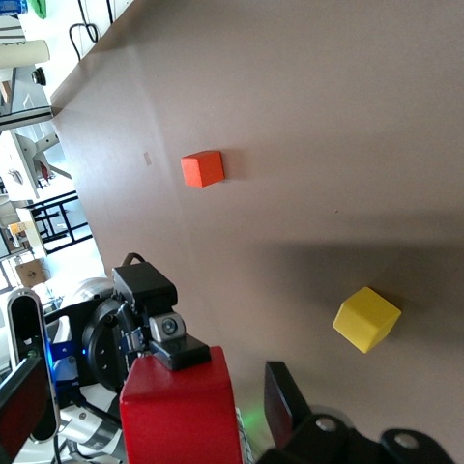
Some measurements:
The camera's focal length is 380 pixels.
Putting the red block at (178,415) into the spot the yellow block at (365,319) currently occupies means moving it which way in the image, left or right?
A. left
B. right
B
If I put my fingers on the left side of the red block at (178,415), from the camera's view, are they between the red block at (178,415) and the yellow block at (365,319)?
A. yes
B. no
B
